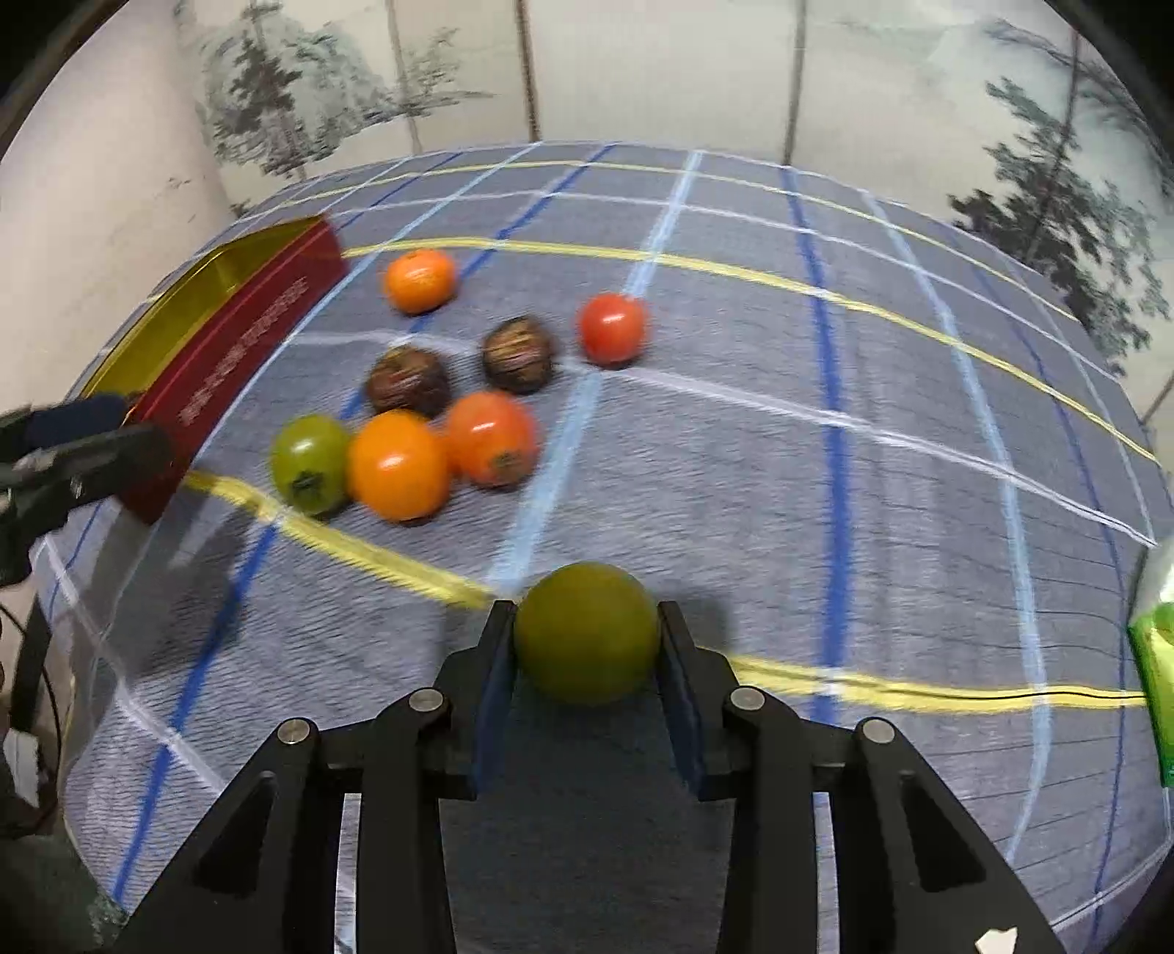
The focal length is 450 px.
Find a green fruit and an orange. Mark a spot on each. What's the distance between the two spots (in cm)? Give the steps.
Green fruit: at (585, 624), depth ~ 9.5 cm
Orange: at (397, 461), depth ~ 13.4 cm
Difference in the image plane ~ 7.1 cm
Depth difference = 13.4 - 9.5 = 3.9 cm
Straight-line distance = sqrt(difference in the image plane**2 + depth difference**2) = sqrt(7.1**2 + 3.9**2) = 8.1 cm
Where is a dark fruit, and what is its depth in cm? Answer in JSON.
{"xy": [409, 379], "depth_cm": 16.4}
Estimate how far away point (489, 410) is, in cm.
14.2
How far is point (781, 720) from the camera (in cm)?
6.8
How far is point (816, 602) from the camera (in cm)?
12.8
